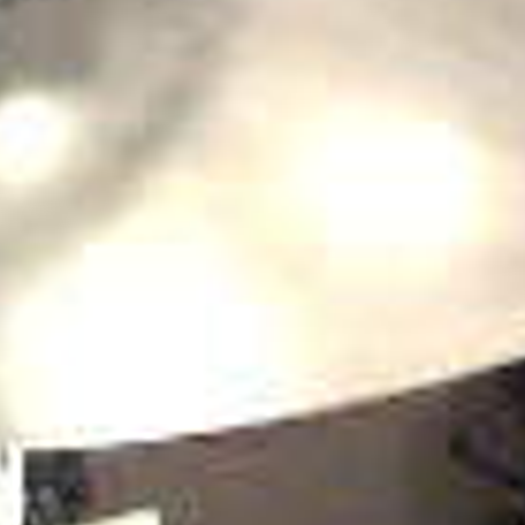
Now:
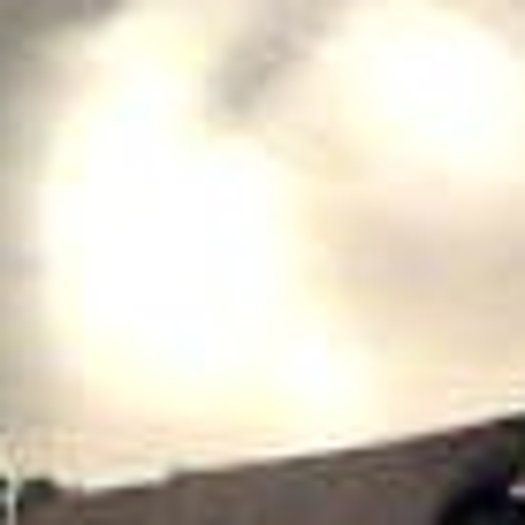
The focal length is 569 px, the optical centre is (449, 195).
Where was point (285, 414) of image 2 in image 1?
[260, 378]
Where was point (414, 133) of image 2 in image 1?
[316, 154]
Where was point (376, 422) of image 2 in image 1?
[331, 385]
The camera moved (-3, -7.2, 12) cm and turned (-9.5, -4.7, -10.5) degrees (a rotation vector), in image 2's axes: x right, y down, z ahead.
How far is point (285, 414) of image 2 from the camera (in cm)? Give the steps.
Same point in image 1: (260, 378)
Lens distortion: too large to triangulate
Estimated depth ≈ 27.1 cm
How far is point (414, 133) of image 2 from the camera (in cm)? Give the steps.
Same point in image 1: (316, 154)
Lens distortion: small
Corrected for the turn = (316, 154) rotated by (9.5, 4.7, 10.5) degrees = (380, 39)
Disparity in y = 39 − 133 = -94 px
Pixels from centre = 39 − 195 = -156 px
Depth = (focal length × move down − pixels from centre × move ahead) / disparity = (569 × (-7.2) − (-156) × 12) / (-94) = (-4096.8 − (-1872)) / (-94) = -2224.8 / (-94) = 23.7 cm
